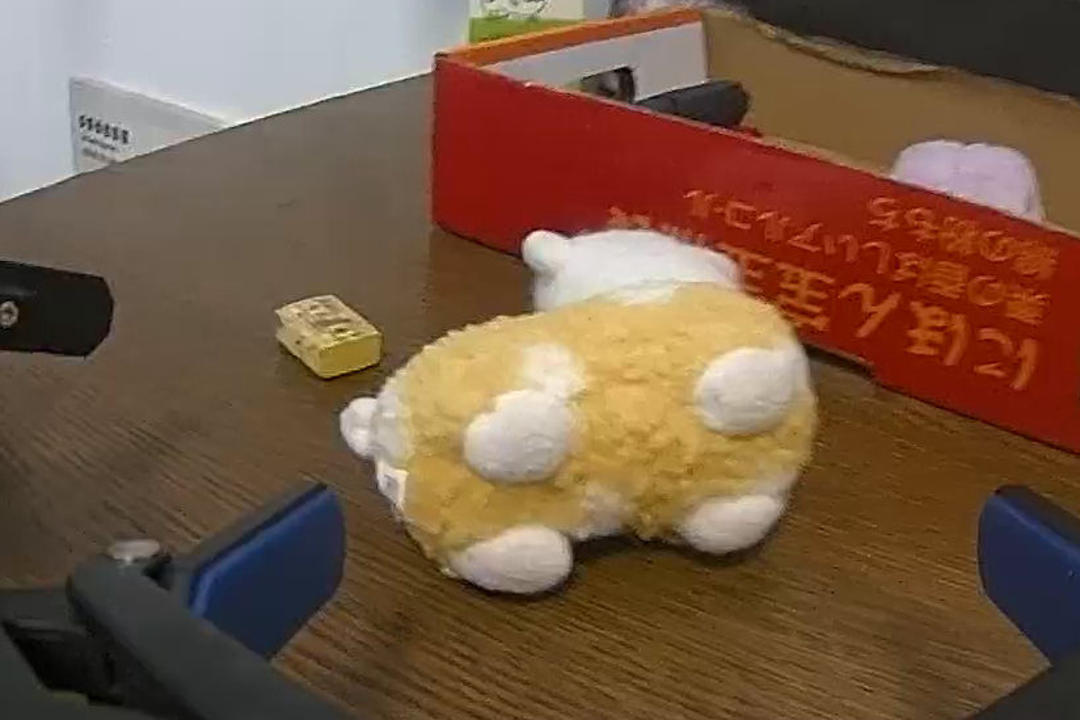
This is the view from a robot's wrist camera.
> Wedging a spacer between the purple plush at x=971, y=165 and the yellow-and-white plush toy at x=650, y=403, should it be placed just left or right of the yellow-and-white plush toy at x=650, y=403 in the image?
Right.
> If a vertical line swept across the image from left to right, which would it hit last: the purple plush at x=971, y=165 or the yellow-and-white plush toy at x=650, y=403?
The purple plush.
